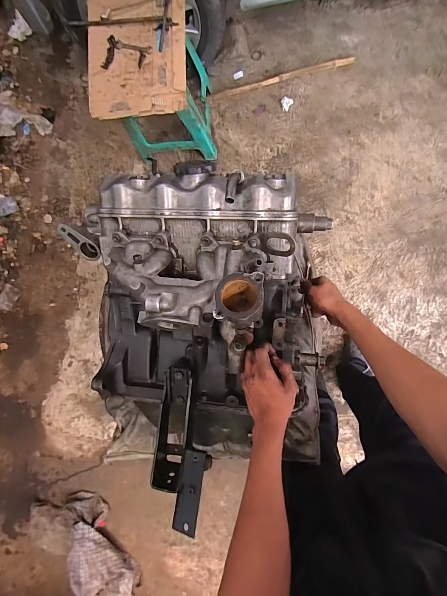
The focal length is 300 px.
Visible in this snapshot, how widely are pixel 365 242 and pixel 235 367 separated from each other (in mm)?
940

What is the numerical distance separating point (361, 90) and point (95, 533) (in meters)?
2.058

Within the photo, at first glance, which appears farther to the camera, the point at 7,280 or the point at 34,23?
the point at 7,280

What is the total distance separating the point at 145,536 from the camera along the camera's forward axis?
1279 millimetres

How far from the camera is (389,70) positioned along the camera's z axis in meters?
1.159

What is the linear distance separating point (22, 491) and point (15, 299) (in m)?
0.872

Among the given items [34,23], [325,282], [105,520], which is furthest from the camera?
[105,520]

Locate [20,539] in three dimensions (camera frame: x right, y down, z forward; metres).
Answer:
(-0.906, 1.080, 1.336)

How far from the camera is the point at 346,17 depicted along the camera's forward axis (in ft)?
3.873

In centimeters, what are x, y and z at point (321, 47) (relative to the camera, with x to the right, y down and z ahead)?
(39.2, -99.7, 119.2)

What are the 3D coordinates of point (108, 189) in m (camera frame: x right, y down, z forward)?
(-0.182, -0.172, 0.474)

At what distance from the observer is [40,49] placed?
4.310 feet

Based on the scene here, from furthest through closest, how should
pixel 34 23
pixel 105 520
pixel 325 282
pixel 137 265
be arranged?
pixel 105 520
pixel 34 23
pixel 325 282
pixel 137 265

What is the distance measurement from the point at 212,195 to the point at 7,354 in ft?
4.544

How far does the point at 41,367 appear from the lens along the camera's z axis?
131.7cm

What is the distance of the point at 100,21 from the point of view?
85.0cm

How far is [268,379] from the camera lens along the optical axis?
17.60 inches

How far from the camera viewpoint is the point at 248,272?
0.406 metres

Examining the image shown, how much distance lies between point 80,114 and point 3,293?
2.875 feet

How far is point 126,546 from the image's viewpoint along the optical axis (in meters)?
1.262

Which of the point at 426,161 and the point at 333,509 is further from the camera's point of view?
the point at 426,161

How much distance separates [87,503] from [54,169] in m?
1.454

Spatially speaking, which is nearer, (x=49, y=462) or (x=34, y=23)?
(x=34, y=23)
